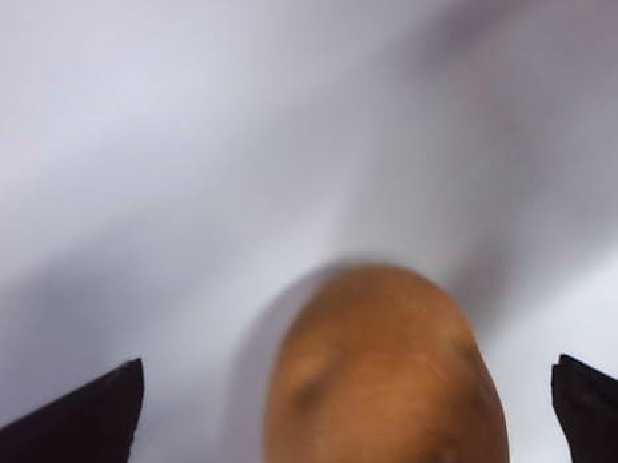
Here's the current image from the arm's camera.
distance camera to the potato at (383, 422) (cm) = 15
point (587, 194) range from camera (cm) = 21
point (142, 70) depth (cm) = 23
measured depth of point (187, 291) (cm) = 20
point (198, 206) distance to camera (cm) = 21
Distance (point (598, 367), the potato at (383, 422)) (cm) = 9
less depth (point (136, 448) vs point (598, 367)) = point (136, 448)
